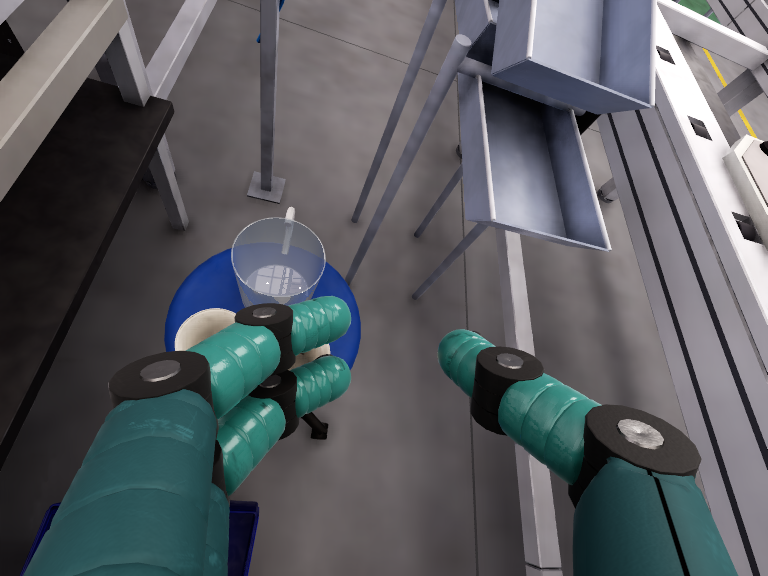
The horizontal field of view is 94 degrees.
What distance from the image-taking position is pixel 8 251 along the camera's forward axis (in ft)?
1.961

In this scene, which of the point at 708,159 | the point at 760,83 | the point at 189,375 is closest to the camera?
the point at 189,375

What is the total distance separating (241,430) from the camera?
92mm

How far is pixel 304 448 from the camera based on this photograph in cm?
105.6

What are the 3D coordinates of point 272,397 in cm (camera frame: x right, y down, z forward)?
(-3.2, 3.2, 10.4)

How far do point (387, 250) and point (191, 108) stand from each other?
38.27 inches

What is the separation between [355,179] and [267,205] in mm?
398

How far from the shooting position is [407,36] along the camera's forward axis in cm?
211.5

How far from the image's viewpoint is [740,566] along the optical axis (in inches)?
18.12

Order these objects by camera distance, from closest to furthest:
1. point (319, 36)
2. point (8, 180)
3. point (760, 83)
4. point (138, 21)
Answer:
point (8, 180), point (760, 83), point (138, 21), point (319, 36)

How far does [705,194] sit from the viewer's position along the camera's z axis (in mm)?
588

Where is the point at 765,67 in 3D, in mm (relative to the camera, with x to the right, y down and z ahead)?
(1398, -808, 1316)

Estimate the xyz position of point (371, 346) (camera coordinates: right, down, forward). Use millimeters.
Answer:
(-43, 203, 1249)

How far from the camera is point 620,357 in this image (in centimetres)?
156.7

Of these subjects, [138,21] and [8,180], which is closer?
[8,180]

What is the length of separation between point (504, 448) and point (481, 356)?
1312mm

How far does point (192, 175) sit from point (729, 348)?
1.528 metres

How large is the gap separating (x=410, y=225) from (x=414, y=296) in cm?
34.0

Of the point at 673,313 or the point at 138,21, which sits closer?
the point at 673,313

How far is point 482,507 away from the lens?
1.136 metres

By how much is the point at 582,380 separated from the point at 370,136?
1.405 metres

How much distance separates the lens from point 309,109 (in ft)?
5.358
